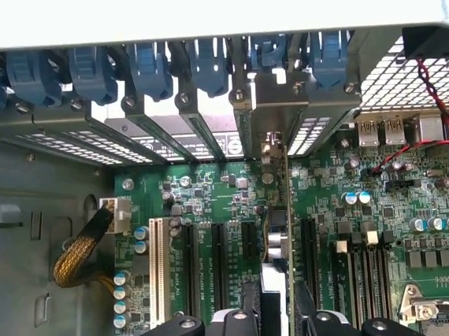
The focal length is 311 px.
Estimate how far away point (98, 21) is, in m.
0.07
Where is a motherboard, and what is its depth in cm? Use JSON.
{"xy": [226, 194], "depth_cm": 22.0}
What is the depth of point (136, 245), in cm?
21.1
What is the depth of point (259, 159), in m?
0.22
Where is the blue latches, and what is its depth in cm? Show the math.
Position in the image: (210, 64)
Edges: (192, 70), (226, 64)
Size in pixels = sqrt((226 - 192)^2 + (70 - 64)^2) = 35 px
Real size: about 1.2 cm
Distance from the camera = focal length * real size / size in pixels = 311 * 1.2 / 35 = 10.7 cm
